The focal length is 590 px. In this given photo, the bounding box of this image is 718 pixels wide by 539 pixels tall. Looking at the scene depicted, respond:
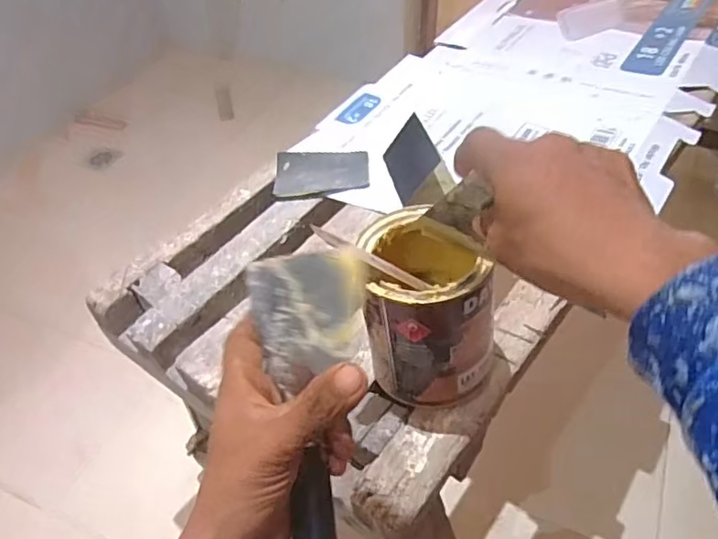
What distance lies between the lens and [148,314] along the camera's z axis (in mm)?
626

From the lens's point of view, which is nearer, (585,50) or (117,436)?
(585,50)

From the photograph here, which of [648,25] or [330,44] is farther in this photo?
[330,44]

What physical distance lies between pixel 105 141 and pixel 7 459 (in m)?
1.156

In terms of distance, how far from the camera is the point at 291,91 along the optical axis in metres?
2.055

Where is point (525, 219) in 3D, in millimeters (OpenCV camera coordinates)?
(81, -24, 285)

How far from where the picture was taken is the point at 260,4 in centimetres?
207.4

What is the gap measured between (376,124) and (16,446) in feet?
2.951

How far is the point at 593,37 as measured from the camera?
3.089 ft

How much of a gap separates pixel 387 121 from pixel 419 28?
49.70 inches

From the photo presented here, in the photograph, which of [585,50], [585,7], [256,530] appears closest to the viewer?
[256,530]

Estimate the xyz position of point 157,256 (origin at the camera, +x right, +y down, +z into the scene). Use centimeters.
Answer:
(-23.6, -1.5, 69.0)

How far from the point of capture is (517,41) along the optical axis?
38.03 inches

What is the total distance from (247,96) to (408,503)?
186.6cm

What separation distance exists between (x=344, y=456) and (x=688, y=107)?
698mm

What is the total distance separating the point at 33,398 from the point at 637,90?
119.1 cm

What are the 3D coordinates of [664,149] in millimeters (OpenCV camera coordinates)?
(374, -147, 721)

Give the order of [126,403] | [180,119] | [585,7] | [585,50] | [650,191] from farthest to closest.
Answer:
[180,119]
[126,403]
[585,7]
[585,50]
[650,191]

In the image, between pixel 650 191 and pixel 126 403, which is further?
pixel 126 403

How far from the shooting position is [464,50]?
37.88 inches

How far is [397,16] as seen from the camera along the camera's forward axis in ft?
6.222

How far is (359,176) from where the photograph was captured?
0.738 metres

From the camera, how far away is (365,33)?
197.2cm
